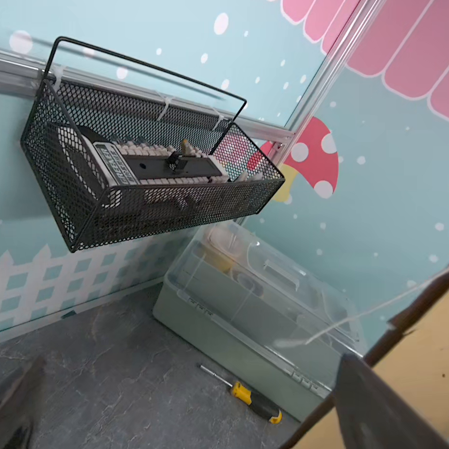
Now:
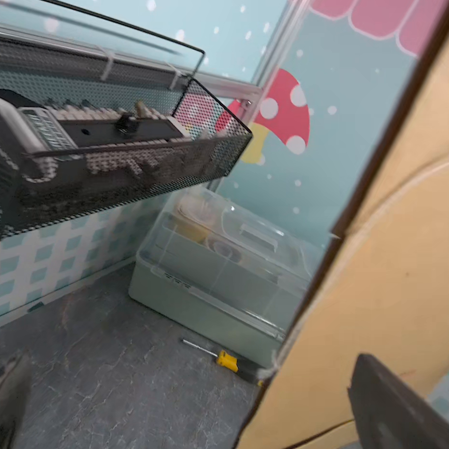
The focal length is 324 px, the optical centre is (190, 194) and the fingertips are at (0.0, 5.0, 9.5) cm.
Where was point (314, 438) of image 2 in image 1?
out of view
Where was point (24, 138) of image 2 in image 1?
[98, 170]
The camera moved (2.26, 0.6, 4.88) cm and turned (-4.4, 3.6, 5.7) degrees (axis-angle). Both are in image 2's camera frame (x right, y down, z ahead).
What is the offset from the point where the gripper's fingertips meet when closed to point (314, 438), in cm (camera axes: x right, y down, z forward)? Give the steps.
In image 1: out of view, so can't triangulate
Depth by eye ~ 24.2 cm
Right of the camera ~ 9.3 cm
Down from the camera ~ 17.2 cm
Offset = (right, down, depth) - fingertips = (9.3, 17.2, 24.2) - (0.0, 5.0, 9.5) = (9.3, 12.2, 14.7) cm
Would the fingertips close on that exact spot? no
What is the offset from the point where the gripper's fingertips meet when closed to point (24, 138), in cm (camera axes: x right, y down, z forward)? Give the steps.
In image 1: (98, 170)
Lens distortion: small
Without the rotation = (98, 170) rotated by (4.4, -3.6, -5.7) degrees = (72, 155)
Disparity in x = 72 - 24 = 48 px
Pixels from centre = 72 - 190 = -118 px
Depth = (focal length * move right - pixels from centre * move ahead) / disparity = (324 * 2.26 - (-118) * 4.88) / 48 = (732.24 - (-575.84)) / 48 = 1308.08 / 48 = 27.3 cm
Right of the camera ~ -14.0 cm
Down from the camera ~ -4.4 cm
Offset = (right, down, depth) - fingertips = (-14.0, -4.4, 27.3) - (0.0, 5.0, 9.5) = (-14.0, -9.4, 17.8) cm
Would the fingertips close on that exact spot? no
